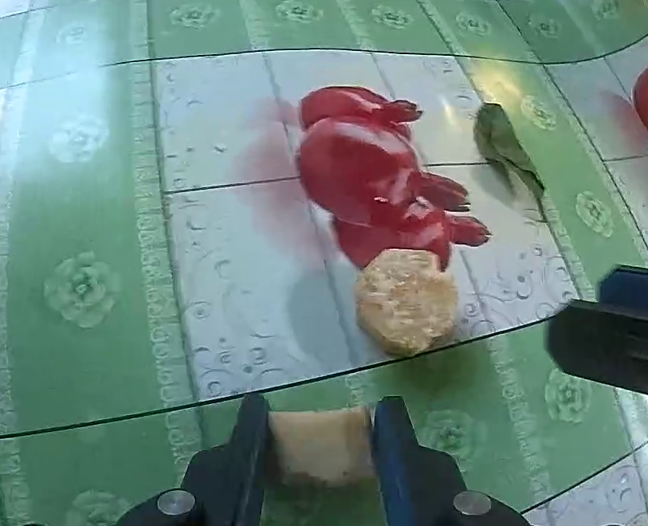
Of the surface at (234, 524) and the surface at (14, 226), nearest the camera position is the surface at (234, 524).
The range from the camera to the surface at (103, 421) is 11.7 cm.
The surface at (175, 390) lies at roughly 12.6 cm from the camera.
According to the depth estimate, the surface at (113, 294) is 13.4 cm from the camera.
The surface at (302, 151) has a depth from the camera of 17.4 cm.
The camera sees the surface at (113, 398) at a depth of 12.1 cm.
